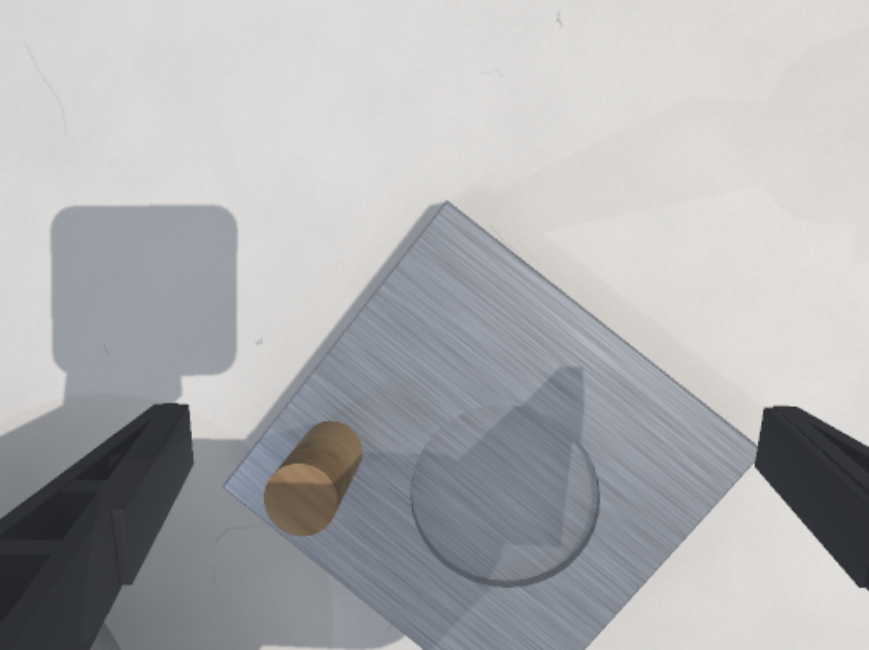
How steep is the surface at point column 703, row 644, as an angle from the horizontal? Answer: 0°.
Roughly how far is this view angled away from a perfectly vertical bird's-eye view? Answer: 9°.
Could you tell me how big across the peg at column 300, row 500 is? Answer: 13 millimeters.
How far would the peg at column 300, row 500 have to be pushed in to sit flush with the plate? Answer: 28 millimeters.
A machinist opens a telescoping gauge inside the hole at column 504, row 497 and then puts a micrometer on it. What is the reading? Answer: 39 millimeters.
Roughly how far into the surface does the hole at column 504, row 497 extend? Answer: 3 millimeters.
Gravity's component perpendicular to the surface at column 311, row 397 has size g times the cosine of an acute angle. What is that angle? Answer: 0°.
